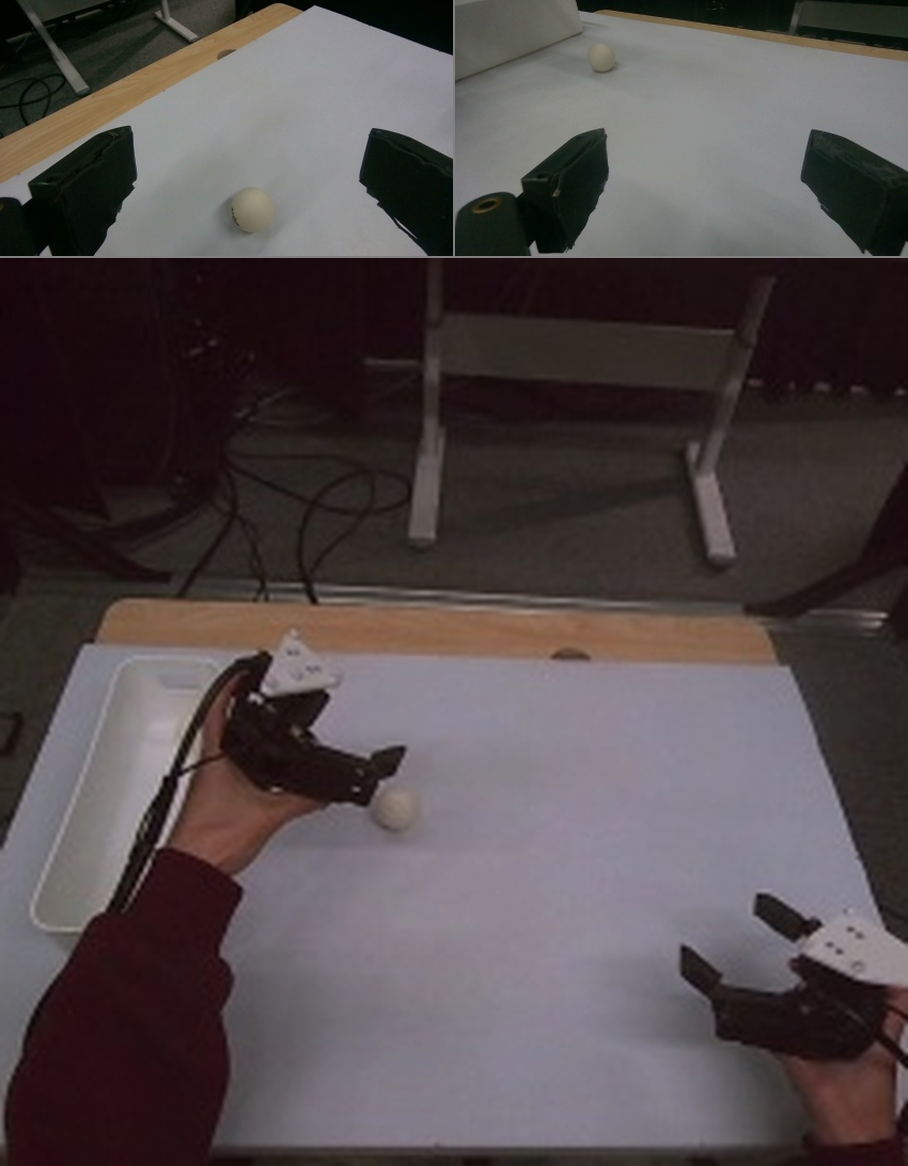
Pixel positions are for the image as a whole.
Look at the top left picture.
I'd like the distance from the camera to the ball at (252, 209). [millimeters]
approximately 199 millimetres
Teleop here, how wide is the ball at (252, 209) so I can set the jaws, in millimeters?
approximately 39 millimetres
